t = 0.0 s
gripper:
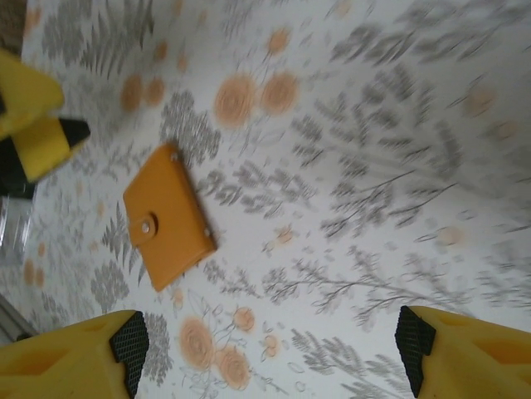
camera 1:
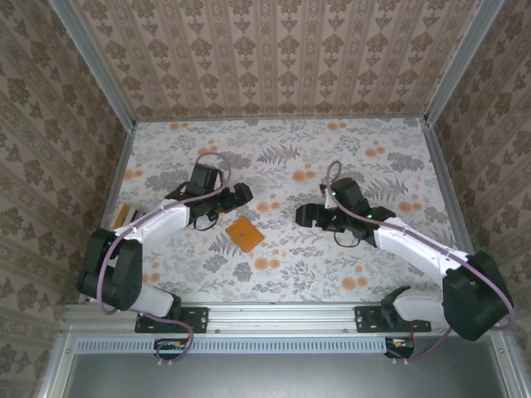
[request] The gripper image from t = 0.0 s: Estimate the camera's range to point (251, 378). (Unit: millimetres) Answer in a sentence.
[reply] It's 226 mm away.
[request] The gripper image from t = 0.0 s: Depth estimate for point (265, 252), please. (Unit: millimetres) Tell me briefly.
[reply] Maybe 225 mm.
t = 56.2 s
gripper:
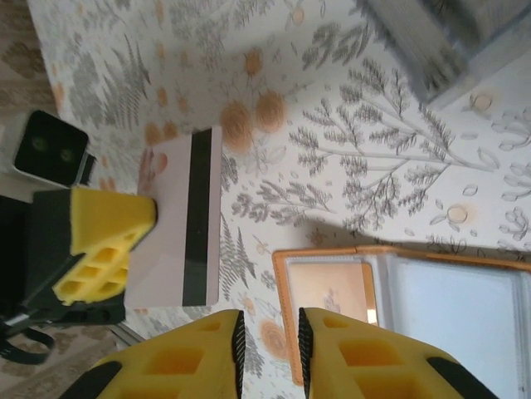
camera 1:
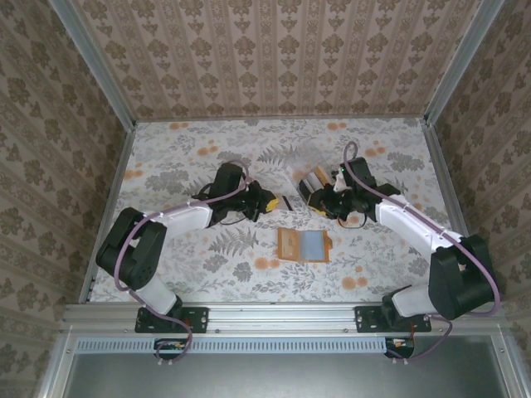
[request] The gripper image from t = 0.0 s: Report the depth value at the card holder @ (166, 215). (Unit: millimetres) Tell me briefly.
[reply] Roughly 269 mm.
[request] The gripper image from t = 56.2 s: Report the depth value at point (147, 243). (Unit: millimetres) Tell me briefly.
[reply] 161 mm from the camera.
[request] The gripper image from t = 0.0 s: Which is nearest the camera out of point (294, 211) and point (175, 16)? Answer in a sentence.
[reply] It's point (294, 211).
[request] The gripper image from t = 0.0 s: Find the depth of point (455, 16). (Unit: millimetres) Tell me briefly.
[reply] Looks like 163 mm.
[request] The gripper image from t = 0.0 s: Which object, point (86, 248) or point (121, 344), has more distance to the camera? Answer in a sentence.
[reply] The more distant is point (86, 248).
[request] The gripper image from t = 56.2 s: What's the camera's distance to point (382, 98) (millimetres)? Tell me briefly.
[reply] About 177 mm.
